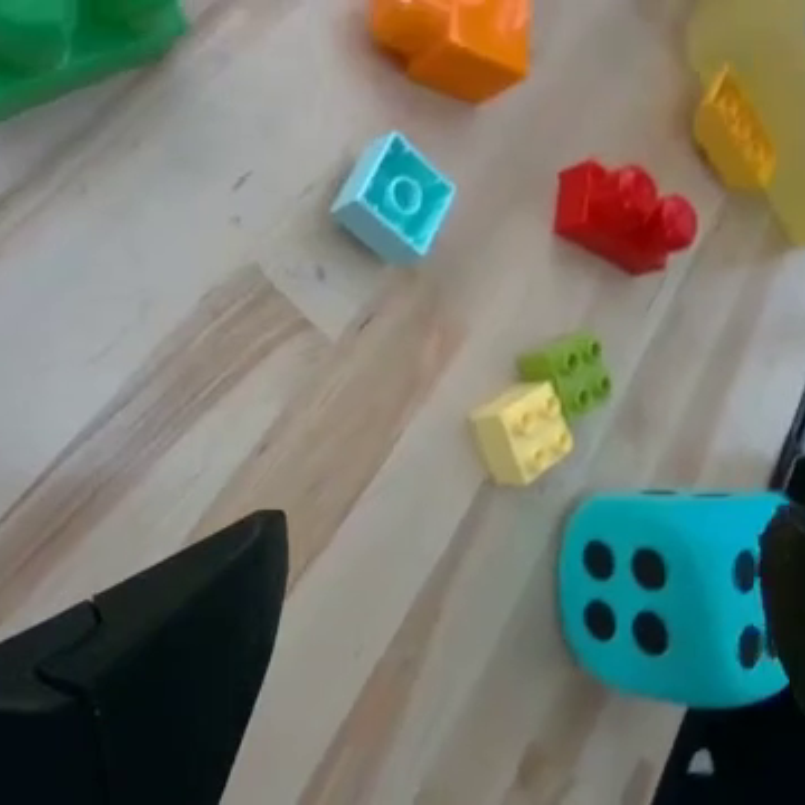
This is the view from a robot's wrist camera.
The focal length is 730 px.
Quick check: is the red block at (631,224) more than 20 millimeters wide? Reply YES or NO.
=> YES
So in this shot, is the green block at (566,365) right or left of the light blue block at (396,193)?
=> Right
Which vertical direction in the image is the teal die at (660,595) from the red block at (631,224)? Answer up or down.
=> Down
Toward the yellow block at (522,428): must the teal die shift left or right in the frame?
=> Left
